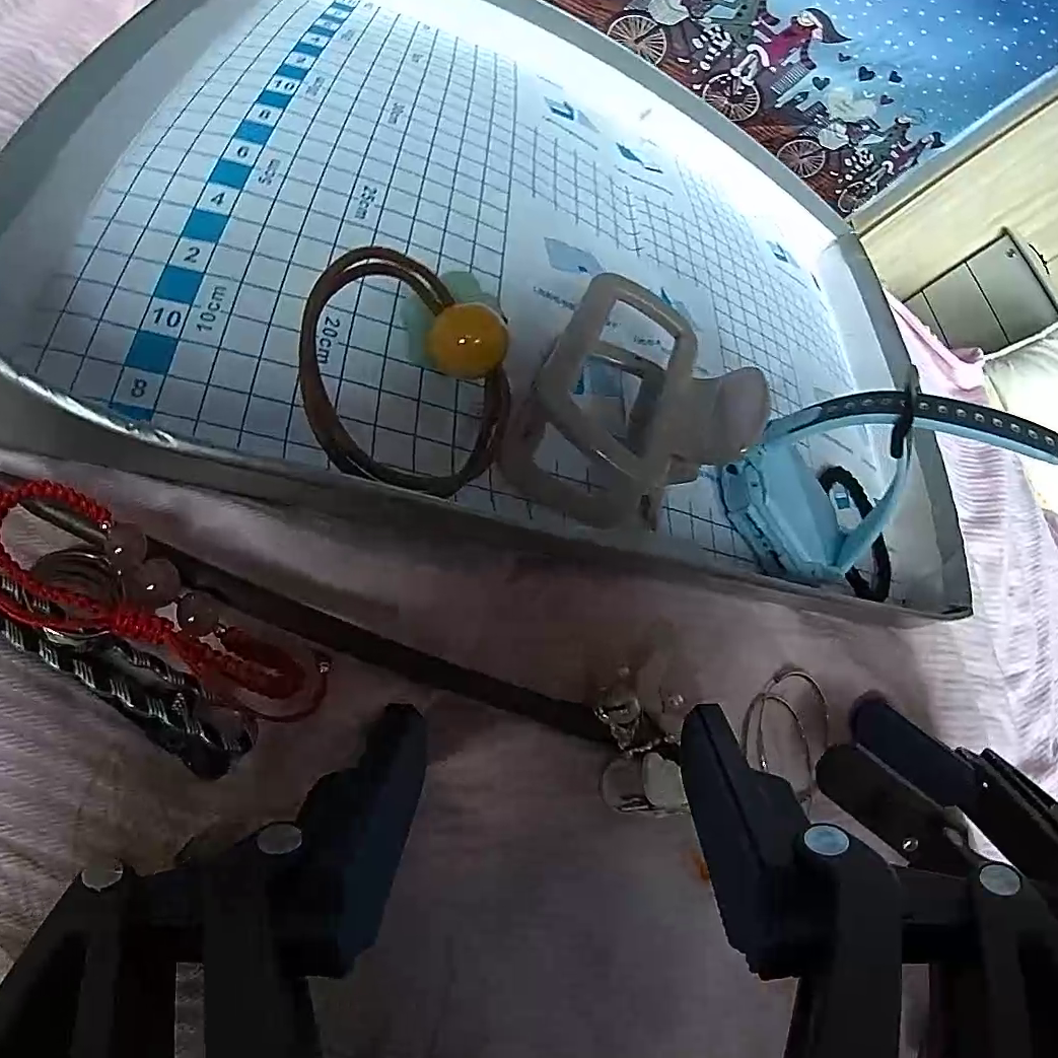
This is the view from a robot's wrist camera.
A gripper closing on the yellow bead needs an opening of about 0.7 inches.
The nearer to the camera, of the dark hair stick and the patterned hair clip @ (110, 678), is the patterned hair clip.
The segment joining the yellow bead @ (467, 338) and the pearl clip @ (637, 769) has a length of 4.0 inches.
